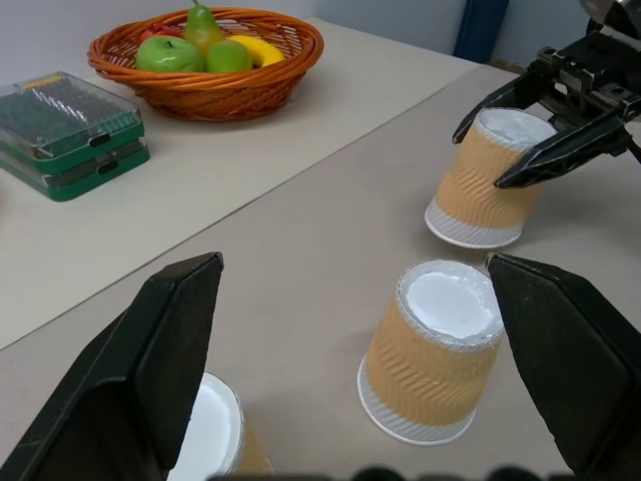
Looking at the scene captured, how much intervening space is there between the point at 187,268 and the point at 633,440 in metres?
0.084

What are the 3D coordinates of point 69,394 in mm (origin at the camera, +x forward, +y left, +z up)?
(57, 37, -23)

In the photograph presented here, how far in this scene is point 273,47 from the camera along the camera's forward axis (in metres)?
0.547

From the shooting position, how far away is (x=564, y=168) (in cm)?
24.5

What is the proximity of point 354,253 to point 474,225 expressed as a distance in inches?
3.68

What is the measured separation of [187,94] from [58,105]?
0.126 metres

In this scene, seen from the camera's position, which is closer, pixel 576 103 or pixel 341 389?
pixel 341 389

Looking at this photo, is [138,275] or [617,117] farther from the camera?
[138,275]

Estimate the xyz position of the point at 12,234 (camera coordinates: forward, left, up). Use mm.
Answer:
(324, 259, 5)

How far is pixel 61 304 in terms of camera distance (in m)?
0.273

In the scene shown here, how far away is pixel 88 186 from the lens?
37.0 centimetres

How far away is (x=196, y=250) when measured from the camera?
1.043 ft

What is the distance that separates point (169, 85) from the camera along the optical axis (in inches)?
16.18

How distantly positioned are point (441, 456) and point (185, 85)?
0.399 meters

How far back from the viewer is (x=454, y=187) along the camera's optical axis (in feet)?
0.960

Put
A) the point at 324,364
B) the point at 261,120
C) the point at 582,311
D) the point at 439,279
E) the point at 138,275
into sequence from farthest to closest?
the point at 261,120, the point at 138,275, the point at 324,364, the point at 439,279, the point at 582,311

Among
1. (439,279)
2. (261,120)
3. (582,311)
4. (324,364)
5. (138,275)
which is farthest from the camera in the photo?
(261,120)

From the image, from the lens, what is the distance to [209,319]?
92 mm

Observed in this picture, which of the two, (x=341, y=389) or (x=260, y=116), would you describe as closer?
(x=341, y=389)

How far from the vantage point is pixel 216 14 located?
0.588 m

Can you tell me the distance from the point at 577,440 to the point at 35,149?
408 millimetres

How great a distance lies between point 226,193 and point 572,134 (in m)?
0.279

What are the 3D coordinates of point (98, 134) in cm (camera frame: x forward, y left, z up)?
(35.9, 20.5, 9.8)
